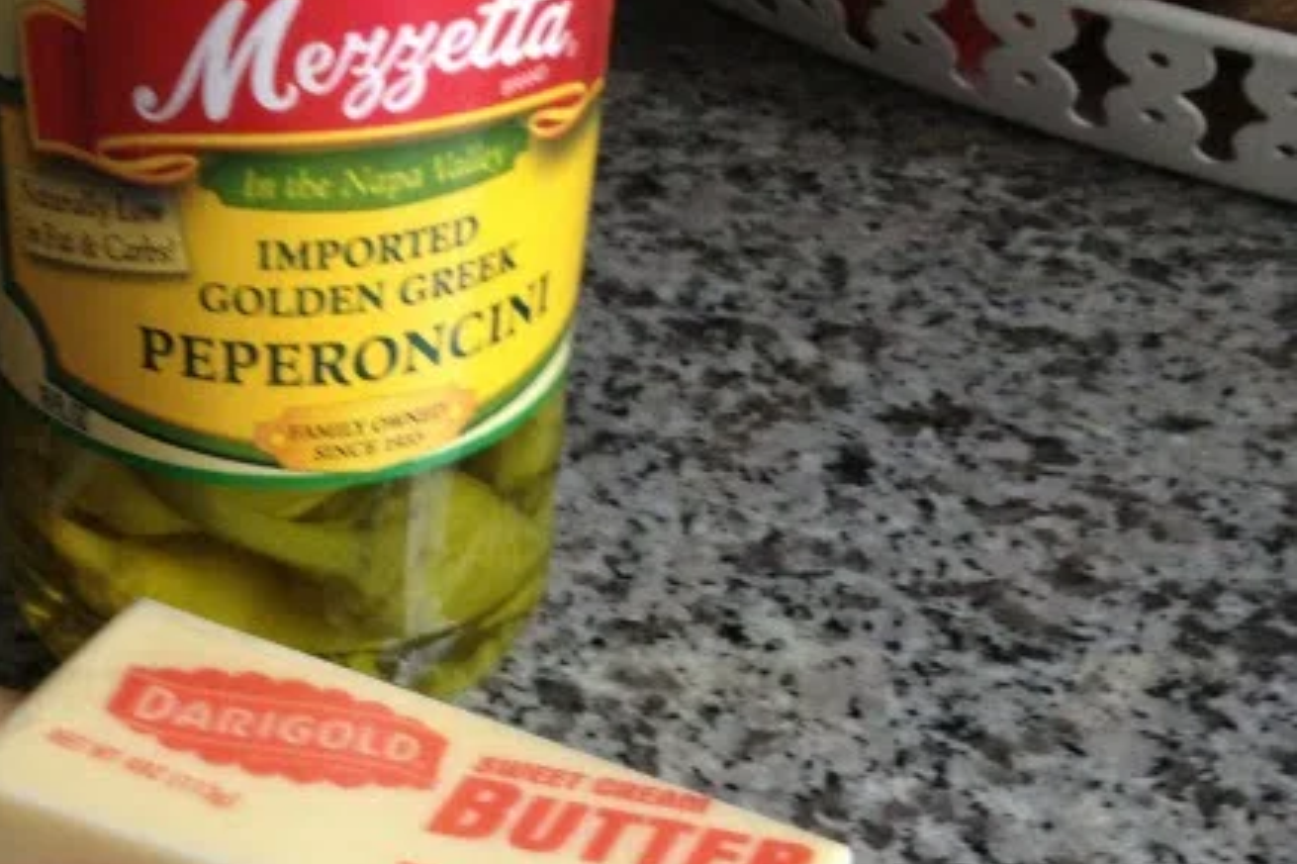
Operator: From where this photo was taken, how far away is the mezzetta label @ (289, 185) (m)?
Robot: It's 0.459 m away.
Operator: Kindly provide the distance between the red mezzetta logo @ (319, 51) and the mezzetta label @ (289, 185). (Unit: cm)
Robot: Best guess: 2.1 cm.
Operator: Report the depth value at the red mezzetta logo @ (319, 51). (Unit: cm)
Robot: Around 44.4 cm.
